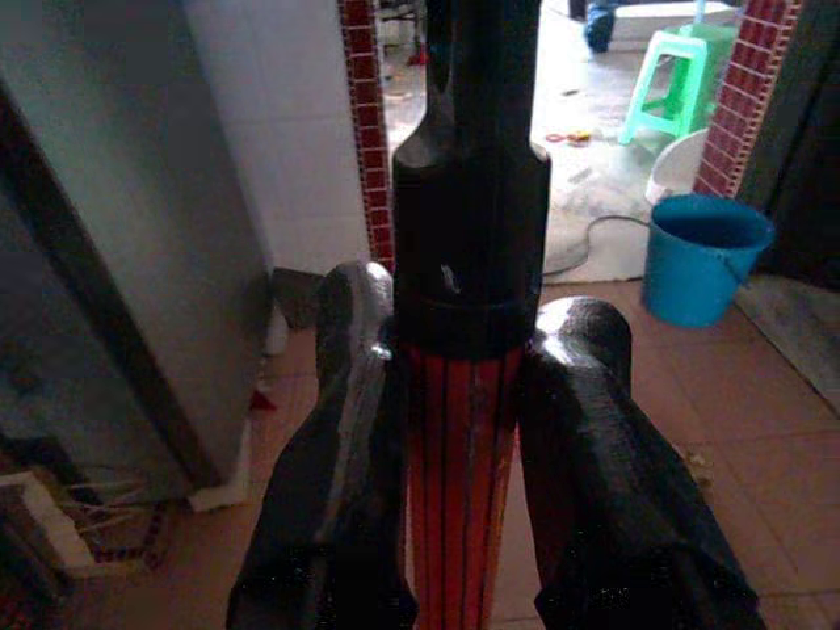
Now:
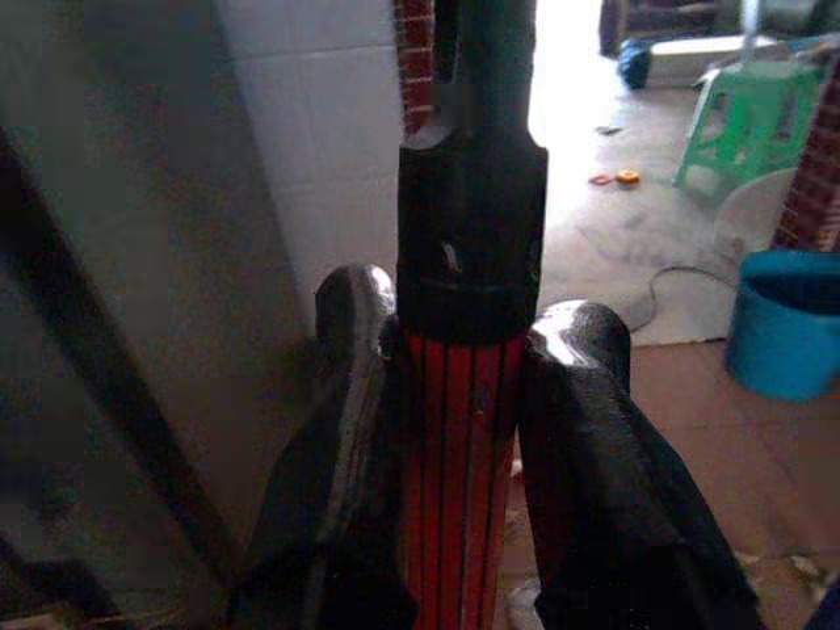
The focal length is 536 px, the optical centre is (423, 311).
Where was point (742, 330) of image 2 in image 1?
[655, 267]
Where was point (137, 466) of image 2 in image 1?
[98, 345]
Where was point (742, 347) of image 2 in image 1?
[654, 282]
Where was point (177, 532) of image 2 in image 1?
[136, 408]
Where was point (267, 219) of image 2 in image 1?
[220, 156]
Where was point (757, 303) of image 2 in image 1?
[662, 239]
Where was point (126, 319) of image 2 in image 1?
[84, 215]
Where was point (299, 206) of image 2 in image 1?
[252, 147]
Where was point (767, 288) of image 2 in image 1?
[679, 229]
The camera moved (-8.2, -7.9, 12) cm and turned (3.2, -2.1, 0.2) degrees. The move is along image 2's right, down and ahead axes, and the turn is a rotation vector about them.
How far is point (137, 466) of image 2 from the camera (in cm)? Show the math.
In image 1: (98, 345)
Lens distortion: small
Corrected for the turn = (98, 345) rotated by (-3.2, 2.1, -0.2) degrees = (123, 375)
Shift in y = 375 − 466 = -91 px
Pixels from centre = 375 − 311 = 64 px
Depth = (focal length × move down − pixels from centre × move ahead) ÷ shift = (536 × (-7.9) − 64 × 12) ÷ (-91) = (-4234.4 − 768) ÷ (-91) = -5002.4 ÷ (-91) = 55.0 cm
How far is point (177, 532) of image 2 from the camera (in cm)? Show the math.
In image 1: (136, 408)
Lens distortion: small
Corrected for the turn = (136, 408) rotated by (-3.2, 2.1, -0.2) degrees = (158, 438)
Shift in y = 438 − 532 = -94 px
Pixels from centre = 438 − 311 = 127 px
Depth = (focal length × move down − pixels from centre × move ahead) ÷ shift = (536 × (-7.9) − 127 × 12) ÷ (-94) = (-4234.4 − 1524) ÷ (-94) = -5758.4 ÷ (-94) = 61.3 cm
